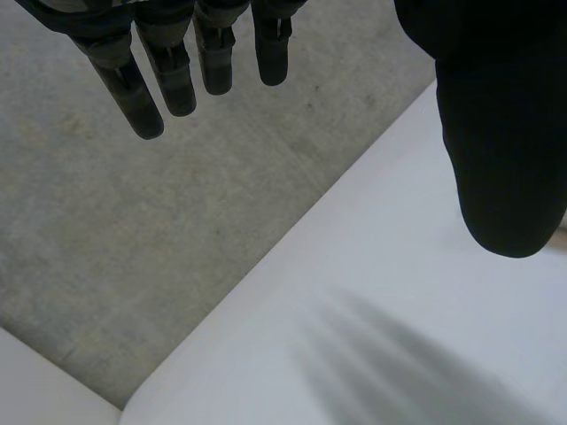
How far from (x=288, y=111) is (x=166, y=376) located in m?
0.535

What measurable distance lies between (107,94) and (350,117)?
18.29 inches

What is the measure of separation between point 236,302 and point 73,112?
428mm

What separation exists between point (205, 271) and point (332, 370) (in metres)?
0.405

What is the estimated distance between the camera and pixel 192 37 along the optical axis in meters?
0.628

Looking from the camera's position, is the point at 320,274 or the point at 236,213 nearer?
the point at 320,274

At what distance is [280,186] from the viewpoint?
70.2 centimetres

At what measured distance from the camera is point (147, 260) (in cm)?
63.8

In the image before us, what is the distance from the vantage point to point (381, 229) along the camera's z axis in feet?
1.524

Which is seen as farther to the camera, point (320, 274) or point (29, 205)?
point (29, 205)

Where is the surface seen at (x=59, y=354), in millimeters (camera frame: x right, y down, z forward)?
(-393, 244, 603)

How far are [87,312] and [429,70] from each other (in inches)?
33.75

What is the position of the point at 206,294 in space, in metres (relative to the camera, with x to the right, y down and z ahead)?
(-0.151, 0.154, 0.675)

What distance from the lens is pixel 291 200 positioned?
0.712 m

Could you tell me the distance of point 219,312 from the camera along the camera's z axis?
63.7 cm

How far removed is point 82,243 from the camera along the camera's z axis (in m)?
0.604

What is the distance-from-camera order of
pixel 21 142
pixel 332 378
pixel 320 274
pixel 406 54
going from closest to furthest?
pixel 332 378 → pixel 320 274 → pixel 21 142 → pixel 406 54

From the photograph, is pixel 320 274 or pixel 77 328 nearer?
pixel 320 274

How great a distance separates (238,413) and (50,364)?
1.354ft

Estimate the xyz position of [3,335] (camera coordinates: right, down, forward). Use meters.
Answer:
(-0.452, 0.193, 0.556)

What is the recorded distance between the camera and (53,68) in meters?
0.570

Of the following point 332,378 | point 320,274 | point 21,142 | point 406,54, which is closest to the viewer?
point 332,378

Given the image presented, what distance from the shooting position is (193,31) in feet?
2.060
